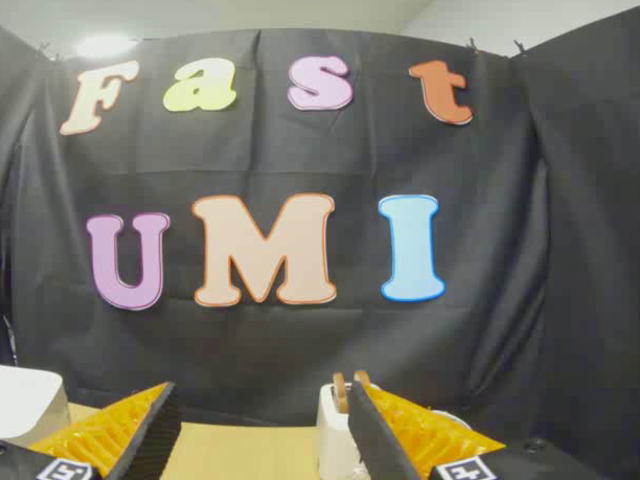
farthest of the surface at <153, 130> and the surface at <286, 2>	the surface at <286, 2>
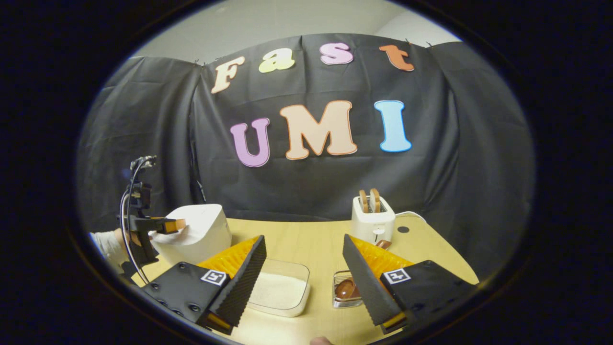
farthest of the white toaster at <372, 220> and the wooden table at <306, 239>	the wooden table
